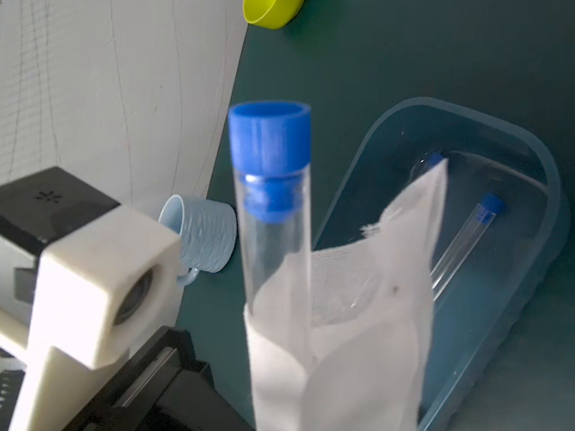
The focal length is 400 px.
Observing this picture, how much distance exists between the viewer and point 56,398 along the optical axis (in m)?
0.113

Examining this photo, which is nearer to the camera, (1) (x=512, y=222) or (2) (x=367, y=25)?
(1) (x=512, y=222)

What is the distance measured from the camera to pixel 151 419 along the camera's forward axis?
5.23 inches

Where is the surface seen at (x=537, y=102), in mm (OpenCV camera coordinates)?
(187, -78, 297)

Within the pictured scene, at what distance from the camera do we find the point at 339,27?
19.93 inches

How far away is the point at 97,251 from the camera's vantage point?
0.098m

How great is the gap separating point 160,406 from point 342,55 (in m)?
0.443

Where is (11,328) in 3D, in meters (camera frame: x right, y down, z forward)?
(-0.074, 0.028, 0.106)

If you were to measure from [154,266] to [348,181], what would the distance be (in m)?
0.257

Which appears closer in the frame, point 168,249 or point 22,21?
point 168,249

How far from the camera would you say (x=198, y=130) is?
702 millimetres

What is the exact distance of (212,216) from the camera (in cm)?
57.1

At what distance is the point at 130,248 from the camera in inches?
4.02

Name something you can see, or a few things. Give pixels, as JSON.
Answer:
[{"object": "cloth", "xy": [342, 380]}, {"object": "tube", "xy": [273, 208]}]

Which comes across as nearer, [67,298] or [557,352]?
[67,298]

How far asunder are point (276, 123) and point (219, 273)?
0.553 m

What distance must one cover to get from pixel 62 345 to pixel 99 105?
591 mm

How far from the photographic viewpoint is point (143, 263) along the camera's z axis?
0.100 meters
